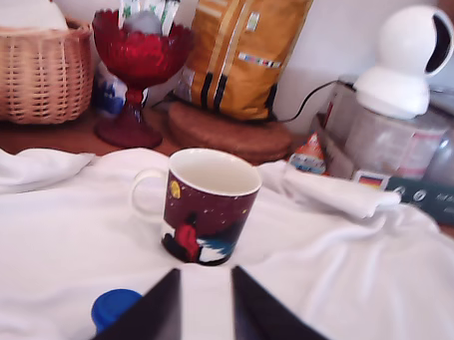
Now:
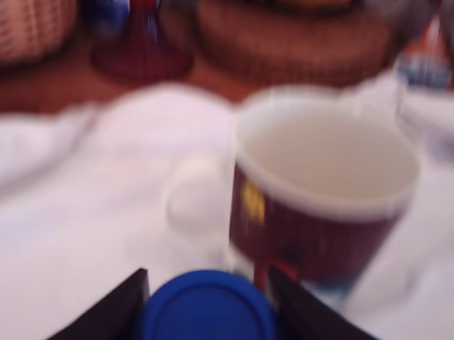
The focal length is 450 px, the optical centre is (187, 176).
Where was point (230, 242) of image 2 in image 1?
[164, 218]
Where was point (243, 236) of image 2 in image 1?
[170, 209]
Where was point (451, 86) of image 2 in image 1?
[324, 174]
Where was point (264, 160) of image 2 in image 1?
[187, 177]
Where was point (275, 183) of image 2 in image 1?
[184, 175]
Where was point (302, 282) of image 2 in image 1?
[197, 235]
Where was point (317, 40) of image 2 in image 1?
[242, 137]
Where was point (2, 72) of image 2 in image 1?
[36, 132]
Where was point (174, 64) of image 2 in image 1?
[148, 141]
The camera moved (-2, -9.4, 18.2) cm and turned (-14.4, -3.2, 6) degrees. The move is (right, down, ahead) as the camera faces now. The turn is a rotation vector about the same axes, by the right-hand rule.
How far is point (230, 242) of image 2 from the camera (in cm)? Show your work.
Match in image 1: (164, 218)
Lens distortion: small
Corrected for the turn = (164, 218) rotated by (14.4, 3.2, -6) degrees = (188, 105)
Disparity in y = 105 - 242 = -137 px
Pixels from centre = 105 - 176 = -71 px
Depth = (focal length * move down - pixels from centre * move ahead) / disparity = (450 * (-9.4) - (-71) * 18.2) / (-137) = (-4230 - (-1292.2)) / (-137) = -2937.8 / (-137) = 21.4 cm
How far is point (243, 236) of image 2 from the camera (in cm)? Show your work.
Match in image 1: (170, 209)
Lens distortion: small
Corrected for the turn = (170, 209) rotated by (14.4, 3.2, -6) degrees = (193, 95)
Disparity in y = 95 - 236 = -141 px
Pixels from centre = 95 - 176 = -81 px
Depth = (focal length * move down - pixels from centre * move ahead) / disparity = (450 * (-9.4) - (-81) * 18.2) / (-141) = (-4230 - (-1474.2)) / (-141) = -2755.8 / (-141) = 19.5 cm
